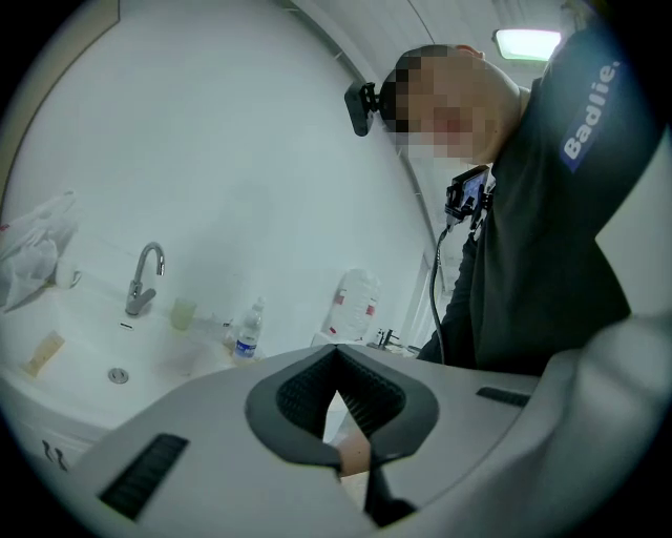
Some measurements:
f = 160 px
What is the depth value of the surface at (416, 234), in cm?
214.5

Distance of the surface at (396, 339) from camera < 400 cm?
Yes.

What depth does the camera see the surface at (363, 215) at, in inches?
46.9

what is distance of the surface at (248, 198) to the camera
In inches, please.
23.5

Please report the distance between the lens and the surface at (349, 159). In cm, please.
98.6

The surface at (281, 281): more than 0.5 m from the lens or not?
Yes.

